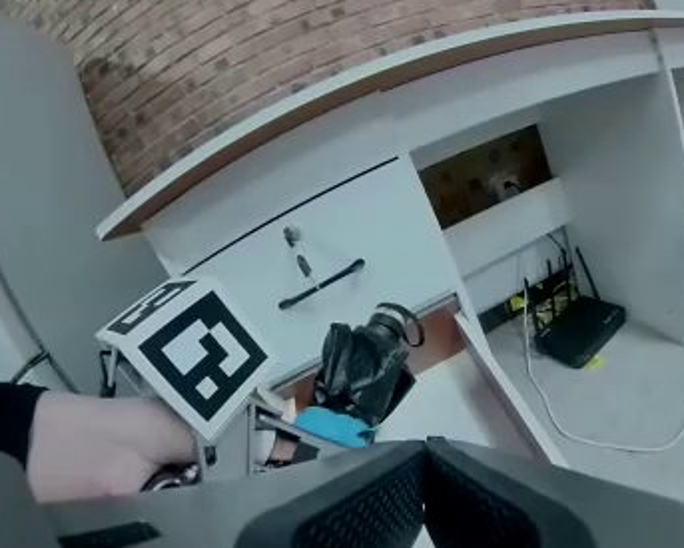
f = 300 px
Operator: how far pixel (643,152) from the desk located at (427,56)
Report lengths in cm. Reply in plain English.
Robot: I'd say 52 centimetres.
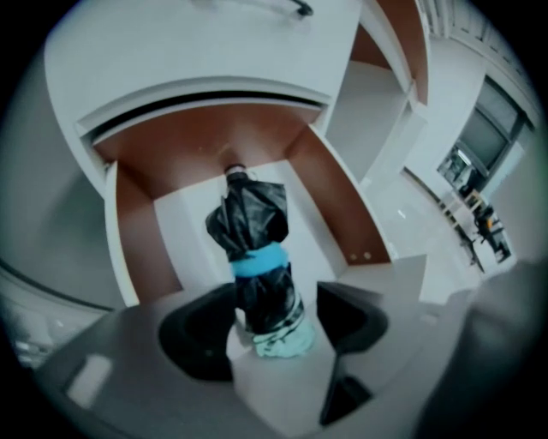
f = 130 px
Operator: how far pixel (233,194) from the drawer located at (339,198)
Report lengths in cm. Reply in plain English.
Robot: I'd say 17 centimetres.
